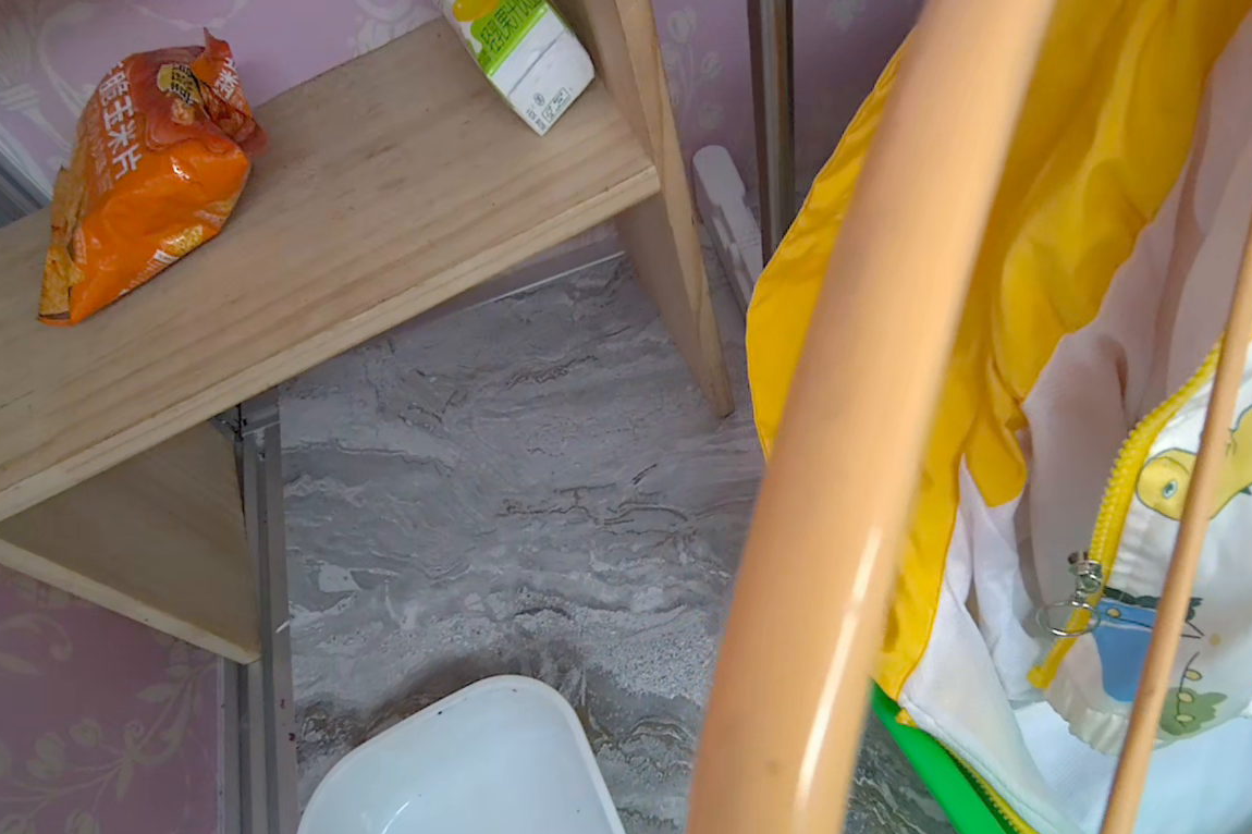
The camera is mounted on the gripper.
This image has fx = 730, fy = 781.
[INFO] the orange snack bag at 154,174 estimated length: 16.4 cm
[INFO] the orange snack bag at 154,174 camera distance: 35.1 cm
